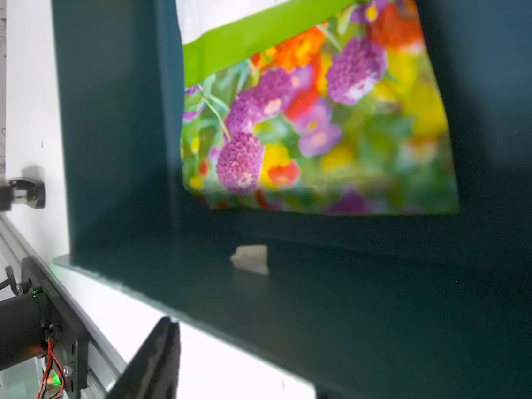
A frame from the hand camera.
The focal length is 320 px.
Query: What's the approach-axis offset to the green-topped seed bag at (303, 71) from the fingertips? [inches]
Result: 2.0
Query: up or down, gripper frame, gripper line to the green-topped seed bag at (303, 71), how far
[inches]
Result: 2.5 up
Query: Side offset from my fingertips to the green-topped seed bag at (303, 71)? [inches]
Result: 0.9 right
